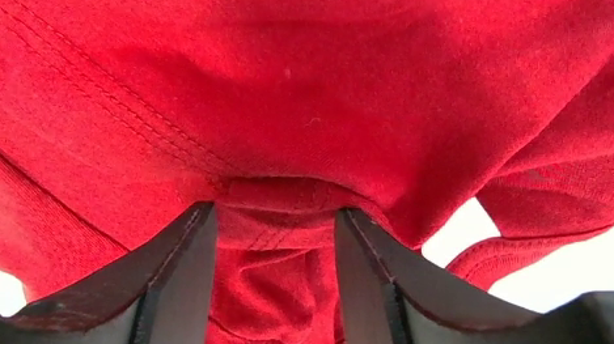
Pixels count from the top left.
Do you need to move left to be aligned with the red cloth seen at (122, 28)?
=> yes
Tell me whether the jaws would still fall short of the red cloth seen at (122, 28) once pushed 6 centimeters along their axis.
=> no
